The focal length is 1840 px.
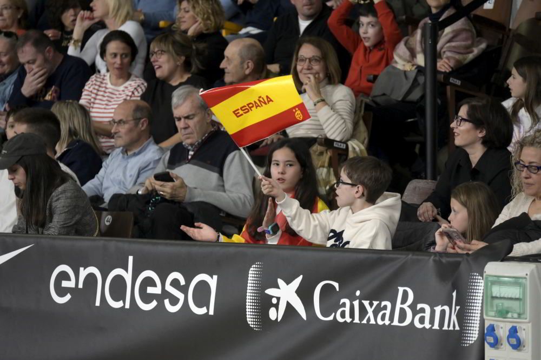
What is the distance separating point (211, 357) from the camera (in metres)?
7.53

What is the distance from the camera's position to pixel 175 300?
766cm

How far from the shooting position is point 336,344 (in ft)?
23.1

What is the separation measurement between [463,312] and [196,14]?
10128 millimetres

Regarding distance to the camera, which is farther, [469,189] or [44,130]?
[44,130]

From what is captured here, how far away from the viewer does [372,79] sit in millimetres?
14062

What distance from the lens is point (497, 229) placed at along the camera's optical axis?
861 cm

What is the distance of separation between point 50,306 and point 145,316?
24.3 inches

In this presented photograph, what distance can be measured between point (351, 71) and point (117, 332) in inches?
298

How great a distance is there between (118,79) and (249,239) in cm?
594

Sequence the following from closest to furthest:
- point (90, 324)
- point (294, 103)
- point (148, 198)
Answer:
1. point (90, 324)
2. point (294, 103)
3. point (148, 198)

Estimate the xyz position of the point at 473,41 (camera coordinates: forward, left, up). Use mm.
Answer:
(13992, -1547, 1051)

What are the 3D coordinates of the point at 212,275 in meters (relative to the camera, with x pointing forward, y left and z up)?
(7.54, 0.24, -0.39)

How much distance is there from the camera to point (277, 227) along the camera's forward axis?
10.3 m

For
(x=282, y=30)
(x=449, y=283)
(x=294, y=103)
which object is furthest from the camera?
(x=282, y=30)

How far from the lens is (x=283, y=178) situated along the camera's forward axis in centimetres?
1065

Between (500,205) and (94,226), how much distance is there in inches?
93.9

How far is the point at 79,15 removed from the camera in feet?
62.5

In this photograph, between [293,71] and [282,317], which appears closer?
[282,317]

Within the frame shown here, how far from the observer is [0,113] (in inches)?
640

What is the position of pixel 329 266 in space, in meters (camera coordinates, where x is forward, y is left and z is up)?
(7.13, -0.23, -0.33)

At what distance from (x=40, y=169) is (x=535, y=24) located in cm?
515

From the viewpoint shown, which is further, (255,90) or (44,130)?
(44,130)
